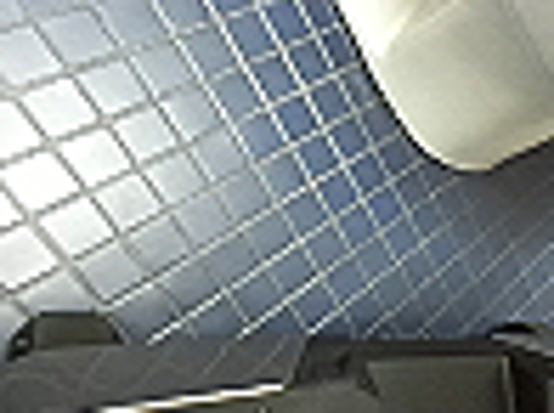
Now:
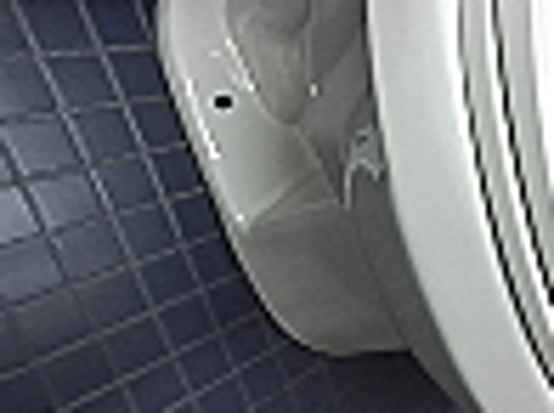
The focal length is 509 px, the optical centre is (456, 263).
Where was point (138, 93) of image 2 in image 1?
out of view
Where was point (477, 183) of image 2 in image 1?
out of view
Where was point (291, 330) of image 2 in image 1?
[428, 146]
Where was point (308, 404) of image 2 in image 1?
[448, 212]
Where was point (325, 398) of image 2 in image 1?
[460, 208]
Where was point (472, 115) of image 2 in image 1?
out of view
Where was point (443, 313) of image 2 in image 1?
out of view
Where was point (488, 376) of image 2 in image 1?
out of view
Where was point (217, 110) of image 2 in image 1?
out of view
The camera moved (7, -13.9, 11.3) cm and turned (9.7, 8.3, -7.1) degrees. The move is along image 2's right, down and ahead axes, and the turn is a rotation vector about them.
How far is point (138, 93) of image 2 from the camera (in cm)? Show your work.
Same point in image 1: out of view, so can't triangulate
Estimated depth ≈ 53.1 cm
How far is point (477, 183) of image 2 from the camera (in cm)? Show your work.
Same point in image 1: out of view, so can't triangulate
Estimated depth ≈ 25.2 cm
